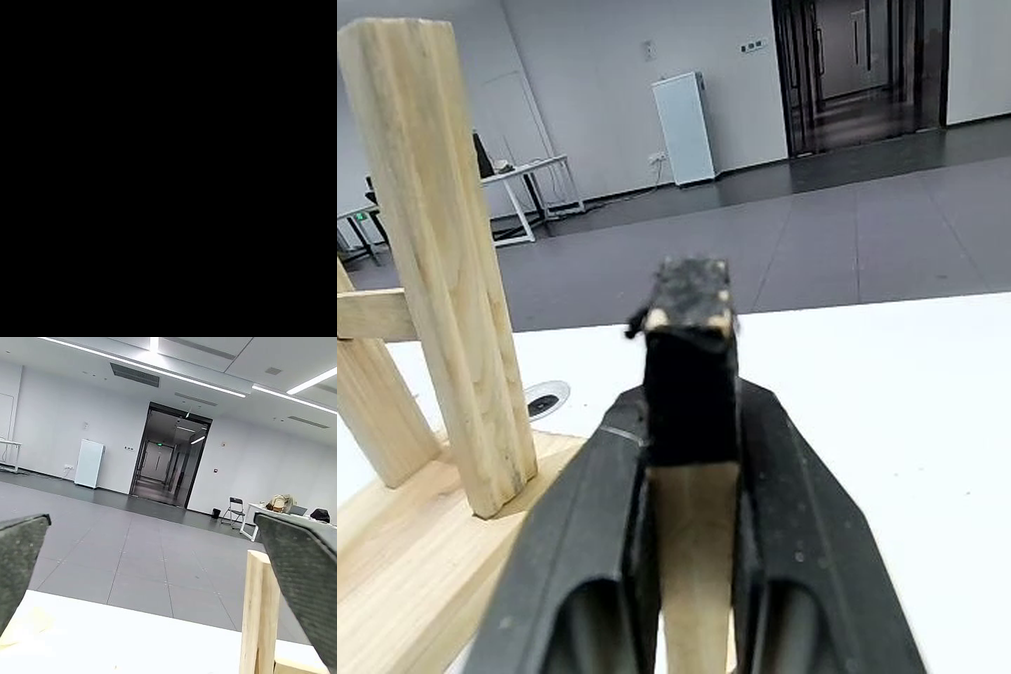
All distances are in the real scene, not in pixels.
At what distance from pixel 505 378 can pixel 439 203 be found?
0.084 metres

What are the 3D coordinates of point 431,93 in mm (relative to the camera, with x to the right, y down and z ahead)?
(-85, -86, 162)

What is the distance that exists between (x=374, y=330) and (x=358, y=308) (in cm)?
1.4

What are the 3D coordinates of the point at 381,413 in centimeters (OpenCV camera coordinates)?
(-18.2, 4.8, 27.6)

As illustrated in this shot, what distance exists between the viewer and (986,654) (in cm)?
13.8

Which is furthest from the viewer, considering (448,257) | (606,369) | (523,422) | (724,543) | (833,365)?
(606,369)

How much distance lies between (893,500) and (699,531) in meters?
0.176

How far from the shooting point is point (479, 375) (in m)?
0.204

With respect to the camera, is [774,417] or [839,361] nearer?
[774,417]

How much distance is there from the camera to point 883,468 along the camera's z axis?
21.9 cm

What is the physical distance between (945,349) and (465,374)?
0.988 feet

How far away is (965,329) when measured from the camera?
306 millimetres

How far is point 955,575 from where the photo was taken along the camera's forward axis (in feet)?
0.538

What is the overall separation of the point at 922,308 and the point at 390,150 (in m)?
0.364

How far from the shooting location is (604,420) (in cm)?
7.6

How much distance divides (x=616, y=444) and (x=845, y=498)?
37 millimetres

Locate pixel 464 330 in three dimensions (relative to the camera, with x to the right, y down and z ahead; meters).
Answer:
(-0.091, -0.002, 0.193)

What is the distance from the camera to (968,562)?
167mm

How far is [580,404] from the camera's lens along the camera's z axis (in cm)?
36.2

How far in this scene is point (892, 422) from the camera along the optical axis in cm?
24.7

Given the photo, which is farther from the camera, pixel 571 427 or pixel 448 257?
pixel 571 427

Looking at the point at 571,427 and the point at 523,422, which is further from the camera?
the point at 571,427

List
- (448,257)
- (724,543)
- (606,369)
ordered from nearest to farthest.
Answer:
(724,543), (448,257), (606,369)
